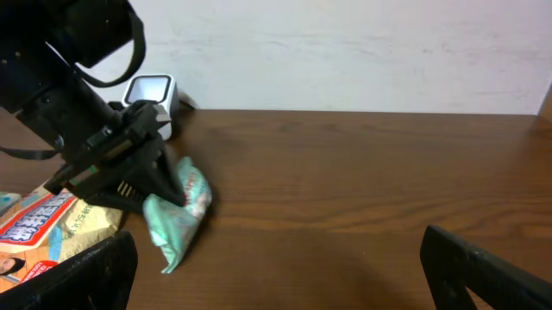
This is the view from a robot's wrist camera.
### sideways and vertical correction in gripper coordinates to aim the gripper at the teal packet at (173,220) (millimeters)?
Go 98 mm left and 101 mm down.

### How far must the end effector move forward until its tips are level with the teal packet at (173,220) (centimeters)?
The teal packet at (173,220) is 14.8 cm ahead.

